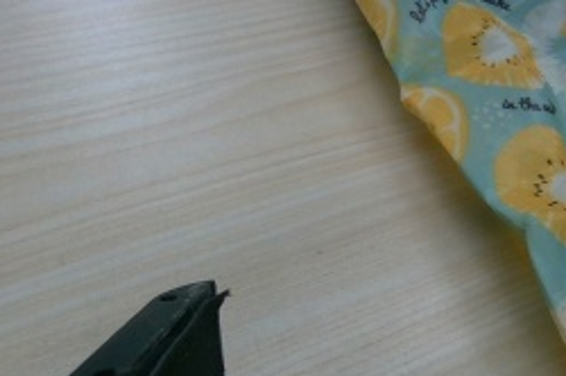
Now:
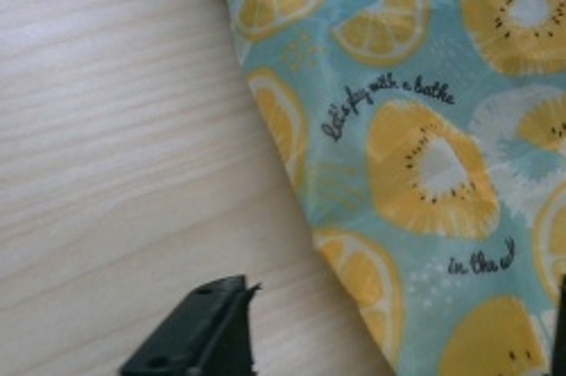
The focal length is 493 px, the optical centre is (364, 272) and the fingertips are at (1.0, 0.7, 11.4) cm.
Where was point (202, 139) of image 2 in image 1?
[312, 45]
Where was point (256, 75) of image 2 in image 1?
out of view
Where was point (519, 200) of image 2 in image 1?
[562, 82]
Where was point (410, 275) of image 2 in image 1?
[474, 109]
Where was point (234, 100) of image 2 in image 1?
[336, 20]
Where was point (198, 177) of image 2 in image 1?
[310, 68]
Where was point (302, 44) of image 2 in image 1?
out of view
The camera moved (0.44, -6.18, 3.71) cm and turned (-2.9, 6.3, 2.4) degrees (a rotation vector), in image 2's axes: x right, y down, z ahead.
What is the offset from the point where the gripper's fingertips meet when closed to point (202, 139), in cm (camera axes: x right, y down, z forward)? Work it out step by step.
In image 1: (312, 45)
Lens distortion: small
With the camera's turn undone = (312, 45) rotated by (2.9, -6.3, -2.4) degrees = (244, 13)
Shift in y = 13 - 139 = -126 px
Pixels from centre = 13 - 272 = -259 px
Depth = (focal length · move down - pixels from centre · move ahead) / shift = (493 · (-6.18) - (-259) · 3.71) / (-126) = (-3046.74 - (-960.89)) / (-126) = -2085.85 / (-126) = 16.6 cm
Right of the camera = (x - centre x) · depth / focal length = (202 - 364) · 16.6 / 493 = -5.5 cm
Down from the camera = (y - centre y) · depth / focal length = (139 - 272) · 16.6 / 493 = -4.5 cm
Offset = (right, down, depth) - fingertips = (-5.5, -4.5, 16.6) - (1.0, 0.7, 11.4) = (-6.5, -5.2, 5.2) cm
Is that point where the fingertips would close? no
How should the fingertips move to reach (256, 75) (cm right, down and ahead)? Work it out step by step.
In image 1: out of view, so can't triangulate
Depth ≈ 14.9 cm
Right of the camera = (x - centre x) · depth / focal length = (256 - 364) · 14.9 / 493 = -3.3 cm
Down from the camera = (y - centre y) · depth / focal length = (75 - 272) · 14.9 / 493 = -6.0 cm
Offset = (right, down, depth) - fingertips = (-3.3, -6.0, 14.9) - (1.0, 0.7, 11.4) = (-4.3, -6.7, 3.5) cm
Is that point where the fingertips would close? no
